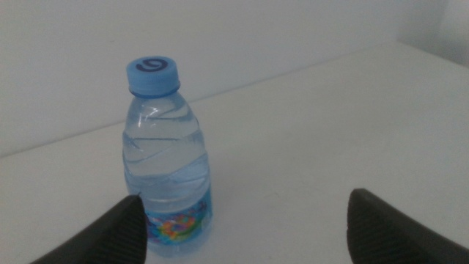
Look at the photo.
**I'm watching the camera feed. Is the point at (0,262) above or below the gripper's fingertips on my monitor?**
below

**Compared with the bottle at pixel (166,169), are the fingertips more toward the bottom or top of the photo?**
bottom

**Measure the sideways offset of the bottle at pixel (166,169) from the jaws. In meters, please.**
left: 0.051

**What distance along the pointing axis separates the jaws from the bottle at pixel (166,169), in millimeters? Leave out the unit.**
107

